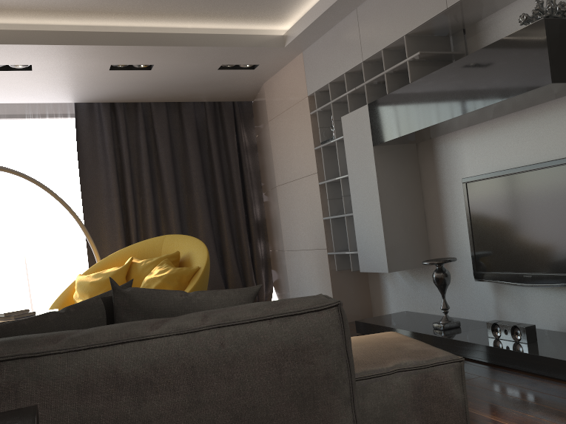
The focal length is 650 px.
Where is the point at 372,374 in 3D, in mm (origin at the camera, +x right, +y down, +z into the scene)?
(301, 549, 2165)

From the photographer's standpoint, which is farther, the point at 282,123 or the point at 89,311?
the point at 282,123

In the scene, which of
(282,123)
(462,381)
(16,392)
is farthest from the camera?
(282,123)

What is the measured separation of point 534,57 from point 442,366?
176 cm

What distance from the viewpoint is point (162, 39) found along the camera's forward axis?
543 centimetres

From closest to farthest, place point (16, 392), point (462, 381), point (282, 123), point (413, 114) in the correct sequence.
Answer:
point (16, 392)
point (462, 381)
point (413, 114)
point (282, 123)

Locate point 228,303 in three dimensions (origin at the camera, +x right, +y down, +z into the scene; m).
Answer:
(-0.17, 0.29, 2.12)

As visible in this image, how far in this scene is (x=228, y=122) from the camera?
7.86 m

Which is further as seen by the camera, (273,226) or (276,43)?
(273,226)

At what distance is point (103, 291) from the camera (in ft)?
18.6

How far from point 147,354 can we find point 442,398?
1031 millimetres

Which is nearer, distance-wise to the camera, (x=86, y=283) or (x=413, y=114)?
(x=413, y=114)

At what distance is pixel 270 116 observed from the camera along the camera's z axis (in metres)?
6.97

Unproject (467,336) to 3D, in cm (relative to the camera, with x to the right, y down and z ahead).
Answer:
(114, 78, 393)

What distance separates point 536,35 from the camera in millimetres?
3120

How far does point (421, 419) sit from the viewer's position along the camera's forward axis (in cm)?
215

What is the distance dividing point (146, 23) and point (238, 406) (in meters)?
4.30

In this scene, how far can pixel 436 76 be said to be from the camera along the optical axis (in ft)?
13.0

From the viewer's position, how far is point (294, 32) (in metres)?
5.51

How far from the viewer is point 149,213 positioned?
24.5ft

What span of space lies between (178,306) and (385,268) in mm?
3006

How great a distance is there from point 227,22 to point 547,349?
372 centimetres

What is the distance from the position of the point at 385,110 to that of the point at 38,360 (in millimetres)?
3392
